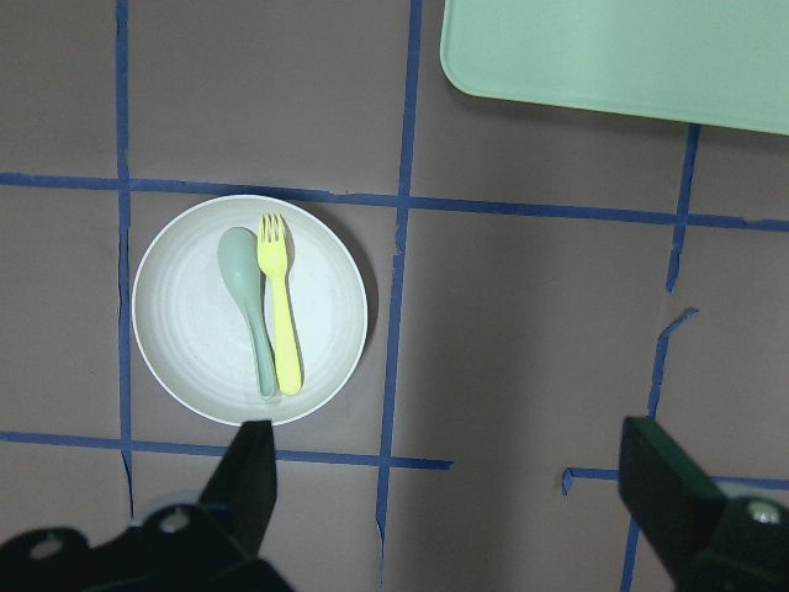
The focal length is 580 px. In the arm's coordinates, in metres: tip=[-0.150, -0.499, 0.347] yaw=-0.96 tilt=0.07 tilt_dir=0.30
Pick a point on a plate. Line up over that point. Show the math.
Plate: pixel (190, 329)
Spot straight below the gripper: (418, 282)
Gap right in the image: about -0.203 m
Gap up in the image: about -0.039 m
Image right, in the arm's axes = (cos(yaw), sin(yaw)) = (cos(-0.96), sin(-0.96)) = (0.574, -0.819)
Image up, in the arm's axes = (-sin(yaw), cos(yaw)) = (0.819, 0.574)
Move = gap right * image right + gap up * image up = -0.203 * (0.574, -0.819) + (-0.039) * (0.819, 0.574) = (-0.148, 0.144) m
Goal = tip + move = (-0.150, -0.499) + (-0.148, 0.144) = (-0.298, -0.355) m
Distance to move = sqrt((-0.148)^2 + 0.144^2) = 0.206 m
Lined up before moving (within 0.02 m)? 0.206 >= 0.02, so no
